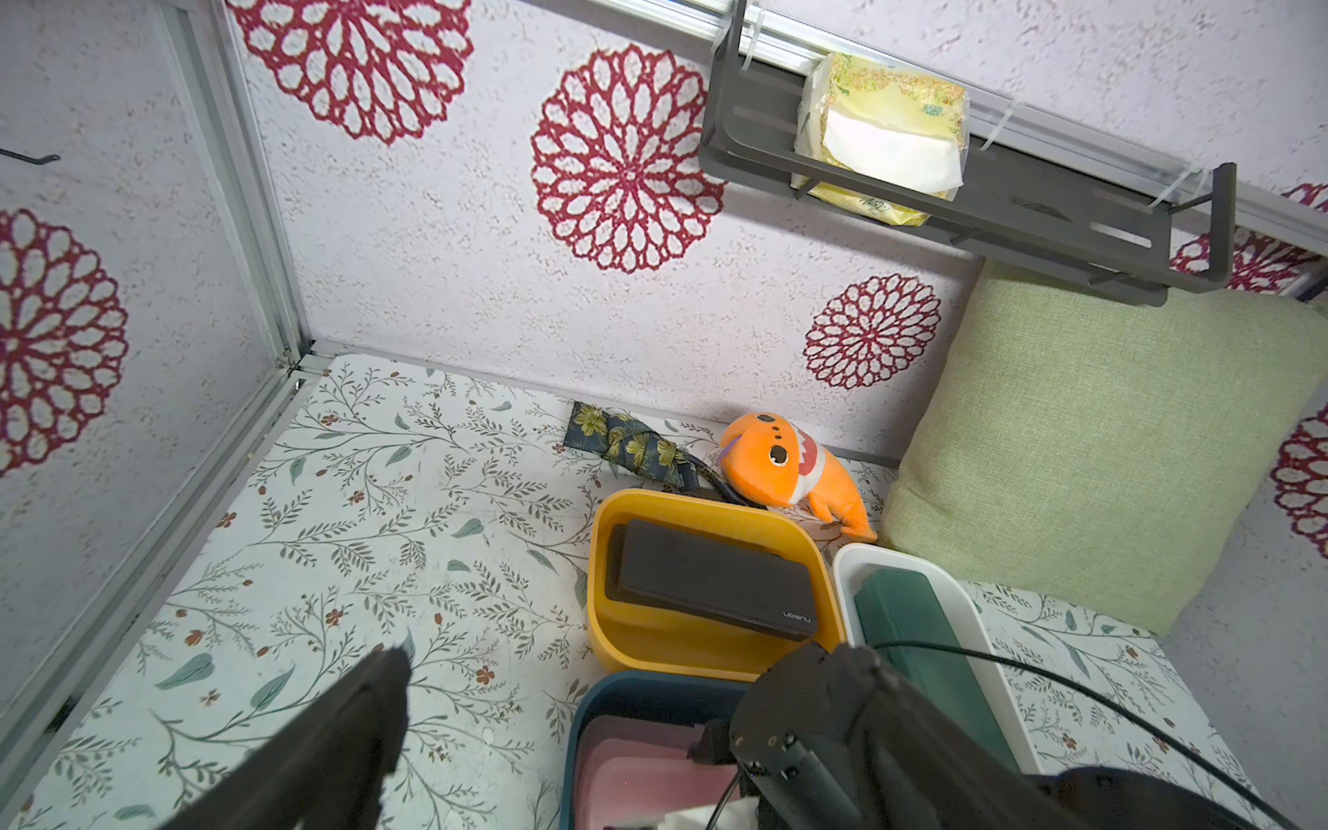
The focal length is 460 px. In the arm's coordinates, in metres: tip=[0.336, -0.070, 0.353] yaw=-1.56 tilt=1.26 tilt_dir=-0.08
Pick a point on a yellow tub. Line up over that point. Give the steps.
Yellow tub: at (665, 634)
Where the gripper would land: below the picture
Gap right in the picture ≈ 0.119 m
Gap up in the picture ≈ 0.138 m
Picture right, in the arm's axes = (cos(yaw), sin(yaw)) = (cos(-1.56), sin(-1.56)) = (0.011, -1.000)
Picture up, in the arm's axes = (-sin(yaw), cos(yaw)) = (1.000, 0.011)
Move = gap right × picture right + gap up × picture up = 0.119 × (0.011, -1.000) + 0.138 × (1.000, 0.011) = (0.139, -0.117) m
New position = tip + move = (0.336, -0.070) + (0.139, -0.117) = (0.475, -0.187) m
Distance to move = √(0.139² + (-0.117)²) = 0.182 m
Lined up to begin with (within 0.02 m)? 0.182 ≥ 0.02, so no
